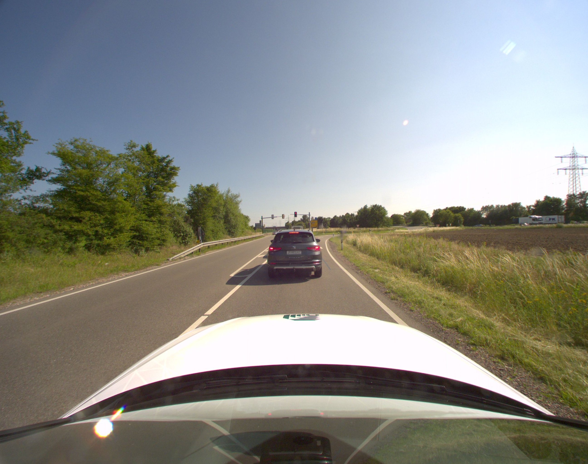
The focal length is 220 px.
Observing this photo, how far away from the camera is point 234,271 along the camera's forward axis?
332 inches

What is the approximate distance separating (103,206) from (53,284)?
6814 millimetres

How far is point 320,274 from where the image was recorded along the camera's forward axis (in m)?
7.29

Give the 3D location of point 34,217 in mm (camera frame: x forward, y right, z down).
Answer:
(10198, -12220, -589)

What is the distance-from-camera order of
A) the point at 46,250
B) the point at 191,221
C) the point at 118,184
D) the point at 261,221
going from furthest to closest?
the point at 261,221 > the point at 191,221 > the point at 118,184 > the point at 46,250

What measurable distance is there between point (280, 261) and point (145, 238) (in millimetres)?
11750

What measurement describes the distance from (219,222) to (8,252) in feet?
86.6

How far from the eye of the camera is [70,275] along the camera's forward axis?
7637 millimetres

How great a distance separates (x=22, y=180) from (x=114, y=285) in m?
9.43

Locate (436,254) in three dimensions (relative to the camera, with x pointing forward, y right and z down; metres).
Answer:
(9.15, 5.74, 0.99)

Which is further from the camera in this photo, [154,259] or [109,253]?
[154,259]

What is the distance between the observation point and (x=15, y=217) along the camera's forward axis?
336 inches

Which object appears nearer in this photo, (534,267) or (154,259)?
(534,267)

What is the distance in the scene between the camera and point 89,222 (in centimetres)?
1109

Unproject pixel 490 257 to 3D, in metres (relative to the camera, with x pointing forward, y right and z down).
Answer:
(7.20, 6.31, 0.88)

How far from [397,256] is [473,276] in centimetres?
470

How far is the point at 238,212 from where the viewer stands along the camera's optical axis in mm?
40155

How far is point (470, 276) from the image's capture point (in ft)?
19.7

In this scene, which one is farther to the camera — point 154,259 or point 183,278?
point 154,259

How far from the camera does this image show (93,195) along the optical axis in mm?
11906

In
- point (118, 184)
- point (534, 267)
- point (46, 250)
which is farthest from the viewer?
point (118, 184)

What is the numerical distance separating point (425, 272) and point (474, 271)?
7.14ft

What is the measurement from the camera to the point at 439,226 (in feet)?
254
